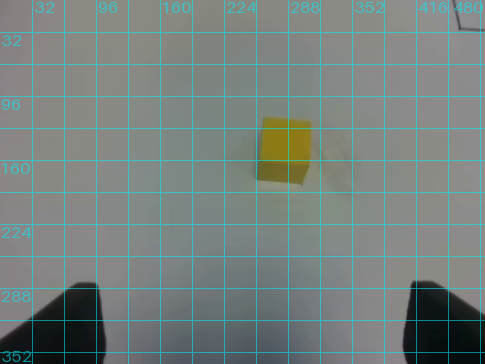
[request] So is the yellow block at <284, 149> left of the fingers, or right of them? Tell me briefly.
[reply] right
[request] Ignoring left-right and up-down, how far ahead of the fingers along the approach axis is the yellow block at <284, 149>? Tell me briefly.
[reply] Roughly 21.2 centimeters ahead of the tips.
